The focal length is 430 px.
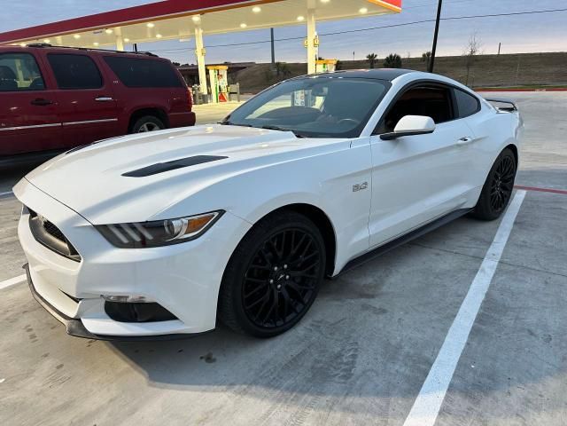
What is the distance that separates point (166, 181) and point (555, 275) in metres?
3.13

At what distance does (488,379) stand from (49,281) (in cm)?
243

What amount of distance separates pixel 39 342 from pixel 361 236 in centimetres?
218

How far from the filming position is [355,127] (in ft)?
10.0

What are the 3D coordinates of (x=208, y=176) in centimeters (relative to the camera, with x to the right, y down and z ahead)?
(-40, -20, 228)

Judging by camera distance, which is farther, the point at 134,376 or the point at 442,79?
the point at 442,79

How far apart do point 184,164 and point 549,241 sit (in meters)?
3.60

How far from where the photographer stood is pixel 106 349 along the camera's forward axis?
102 inches

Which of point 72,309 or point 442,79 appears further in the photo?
point 442,79

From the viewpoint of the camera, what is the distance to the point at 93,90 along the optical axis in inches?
273

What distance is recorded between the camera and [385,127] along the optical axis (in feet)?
10.5

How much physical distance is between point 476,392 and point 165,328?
1.62 m

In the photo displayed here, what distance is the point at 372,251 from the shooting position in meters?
3.21

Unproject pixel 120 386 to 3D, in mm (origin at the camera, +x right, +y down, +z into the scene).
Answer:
(-868, 920, 2279)

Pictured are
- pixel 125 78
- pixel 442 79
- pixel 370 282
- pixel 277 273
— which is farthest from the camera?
pixel 125 78

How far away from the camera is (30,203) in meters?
2.43

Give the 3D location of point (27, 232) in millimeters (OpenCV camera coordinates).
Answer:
(-1543, 115, 2592)

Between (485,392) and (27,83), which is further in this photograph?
(27,83)

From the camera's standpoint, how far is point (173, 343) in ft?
8.67

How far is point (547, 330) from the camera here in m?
2.72

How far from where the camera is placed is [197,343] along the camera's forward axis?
2639 mm

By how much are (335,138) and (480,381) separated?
1722mm

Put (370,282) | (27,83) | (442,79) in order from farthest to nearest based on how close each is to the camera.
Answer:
(27,83) > (442,79) > (370,282)
